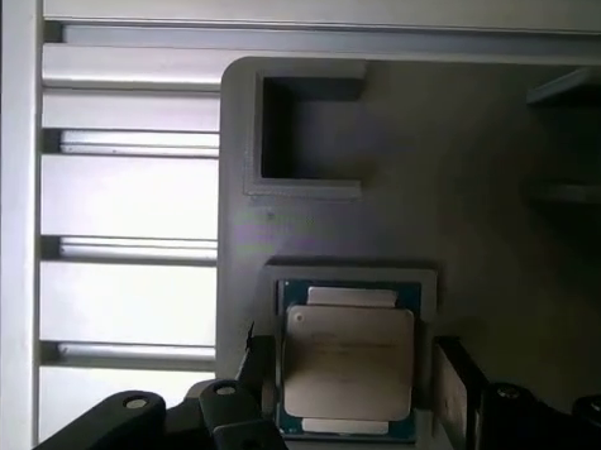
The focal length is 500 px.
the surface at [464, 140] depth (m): 0.171
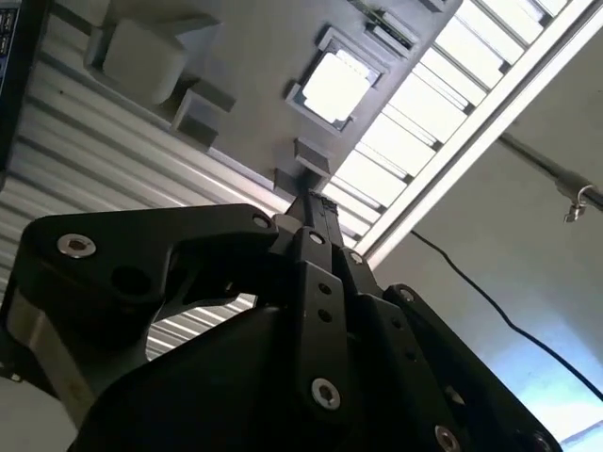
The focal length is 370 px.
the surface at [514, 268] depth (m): 1.487
